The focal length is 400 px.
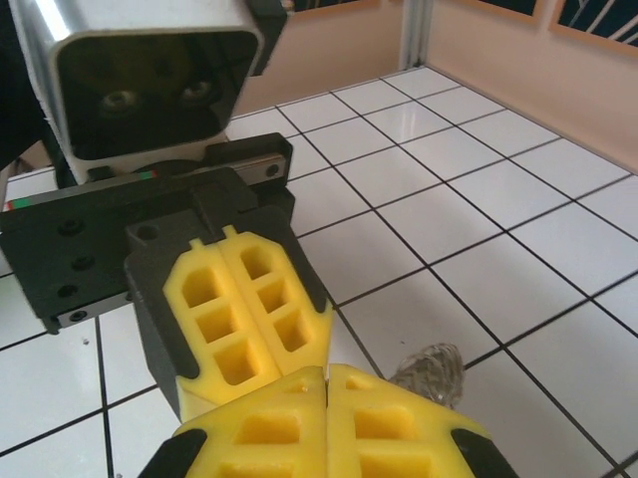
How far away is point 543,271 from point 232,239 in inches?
13.58

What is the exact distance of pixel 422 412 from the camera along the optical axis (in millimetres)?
68

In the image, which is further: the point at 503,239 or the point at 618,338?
the point at 503,239

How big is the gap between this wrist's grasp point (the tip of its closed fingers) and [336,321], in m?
0.254

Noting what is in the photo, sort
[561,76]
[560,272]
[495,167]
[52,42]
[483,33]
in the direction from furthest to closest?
[483,33]
[561,76]
[495,167]
[560,272]
[52,42]

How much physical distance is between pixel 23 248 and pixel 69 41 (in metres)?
0.063

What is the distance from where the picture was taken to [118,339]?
34.3cm

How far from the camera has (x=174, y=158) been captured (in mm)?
138

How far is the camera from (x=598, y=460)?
0.255 m

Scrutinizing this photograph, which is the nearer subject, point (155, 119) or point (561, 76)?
point (155, 119)

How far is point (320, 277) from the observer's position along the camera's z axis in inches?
15.00

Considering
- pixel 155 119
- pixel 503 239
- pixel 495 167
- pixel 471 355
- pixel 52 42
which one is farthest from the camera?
pixel 495 167

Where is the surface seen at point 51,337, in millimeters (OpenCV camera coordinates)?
(-239, 84, 349)

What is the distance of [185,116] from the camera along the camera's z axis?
0.112m

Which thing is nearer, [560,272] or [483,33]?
[560,272]

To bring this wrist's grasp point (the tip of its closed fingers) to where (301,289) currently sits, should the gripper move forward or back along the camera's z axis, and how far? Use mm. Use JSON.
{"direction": "forward", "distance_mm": 28}

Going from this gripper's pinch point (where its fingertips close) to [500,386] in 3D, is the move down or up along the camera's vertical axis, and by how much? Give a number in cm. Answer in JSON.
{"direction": "down", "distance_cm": 7.4}

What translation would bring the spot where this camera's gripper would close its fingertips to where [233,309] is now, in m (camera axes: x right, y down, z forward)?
(-0.026, -0.016, 0.017)

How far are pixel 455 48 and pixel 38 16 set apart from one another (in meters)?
0.758

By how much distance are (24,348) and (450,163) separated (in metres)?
0.495

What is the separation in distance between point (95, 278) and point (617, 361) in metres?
0.359

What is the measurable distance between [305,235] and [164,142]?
0.995 ft

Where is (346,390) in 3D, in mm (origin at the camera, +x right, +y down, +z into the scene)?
(5, 29, 77)

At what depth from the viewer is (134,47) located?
7.9cm

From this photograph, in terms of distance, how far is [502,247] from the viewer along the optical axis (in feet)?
1.291

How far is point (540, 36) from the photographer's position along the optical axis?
1.801ft

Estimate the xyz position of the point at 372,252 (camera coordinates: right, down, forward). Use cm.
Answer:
(5.4, 0.9, 39.9)
